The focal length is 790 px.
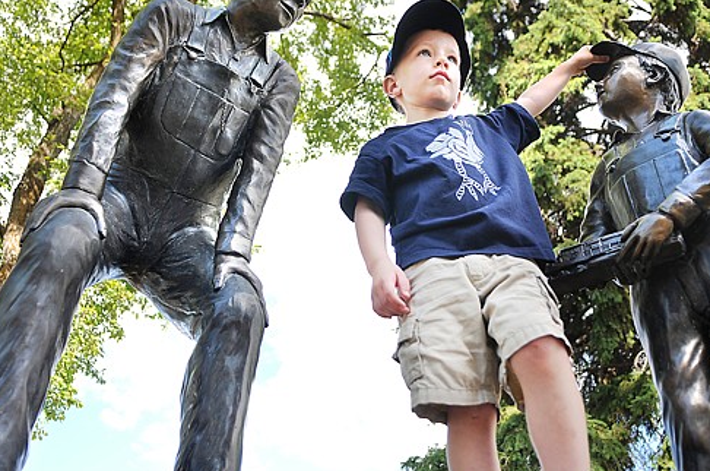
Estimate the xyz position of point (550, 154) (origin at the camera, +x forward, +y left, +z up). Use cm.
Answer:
(1056, -260, 108)

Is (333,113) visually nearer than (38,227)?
No

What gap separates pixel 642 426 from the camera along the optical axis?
9013mm

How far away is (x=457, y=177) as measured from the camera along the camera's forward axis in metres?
2.88

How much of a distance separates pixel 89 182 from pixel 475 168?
138 centimetres

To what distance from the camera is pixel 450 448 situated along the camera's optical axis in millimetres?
2456

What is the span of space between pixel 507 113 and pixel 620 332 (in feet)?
23.2

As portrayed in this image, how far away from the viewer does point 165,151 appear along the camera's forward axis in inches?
122

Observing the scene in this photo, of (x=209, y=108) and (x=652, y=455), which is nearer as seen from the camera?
(x=209, y=108)

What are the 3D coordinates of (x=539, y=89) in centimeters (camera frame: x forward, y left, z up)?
(344, -81, 63)

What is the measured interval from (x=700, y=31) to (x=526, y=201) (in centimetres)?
980

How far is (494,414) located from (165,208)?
1.46 meters

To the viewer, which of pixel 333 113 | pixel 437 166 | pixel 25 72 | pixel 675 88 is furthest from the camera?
pixel 333 113

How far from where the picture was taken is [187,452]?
2.42 metres

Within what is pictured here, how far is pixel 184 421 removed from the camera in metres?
2.53

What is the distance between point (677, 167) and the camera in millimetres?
3084

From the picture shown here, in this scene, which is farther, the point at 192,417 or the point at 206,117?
the point at 206,117

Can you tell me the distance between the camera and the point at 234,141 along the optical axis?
3254 millimetres

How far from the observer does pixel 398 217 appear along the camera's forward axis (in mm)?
2966

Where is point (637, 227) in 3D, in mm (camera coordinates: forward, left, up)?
(2762, -984, 28)

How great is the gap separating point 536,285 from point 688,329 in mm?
707

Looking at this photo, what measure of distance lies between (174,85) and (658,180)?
195cm

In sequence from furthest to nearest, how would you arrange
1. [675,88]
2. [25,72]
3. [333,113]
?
1. [333,113]
2. [25,72]
3. [675,88]
